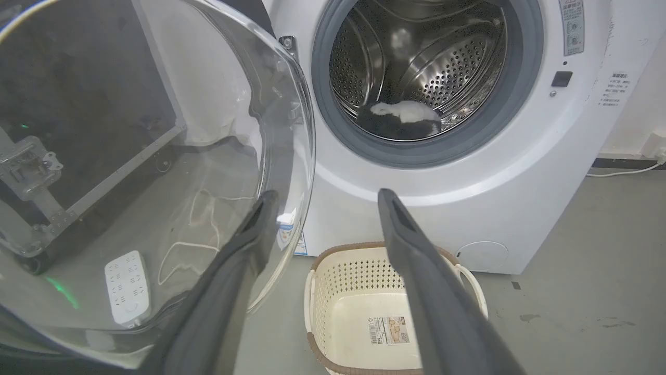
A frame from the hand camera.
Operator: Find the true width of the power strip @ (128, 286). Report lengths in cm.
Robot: 10.4 centimeters
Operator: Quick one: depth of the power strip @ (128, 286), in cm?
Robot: 64.4 centimeters
